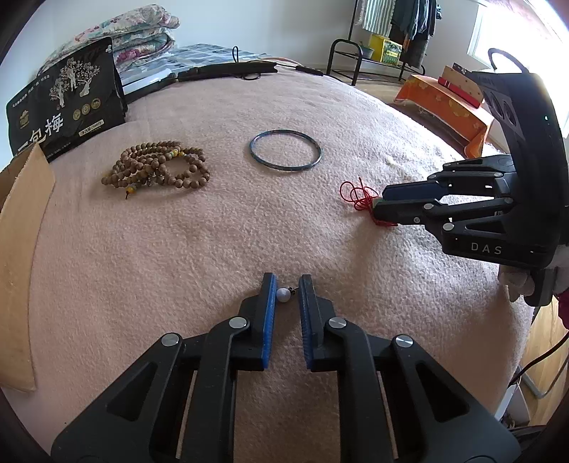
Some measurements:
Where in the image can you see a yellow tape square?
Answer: I don't see a yellow tape square.
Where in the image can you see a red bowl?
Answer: This photo doesn't show any red bowl.
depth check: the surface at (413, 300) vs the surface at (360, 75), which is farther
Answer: The surface at (360, 75).
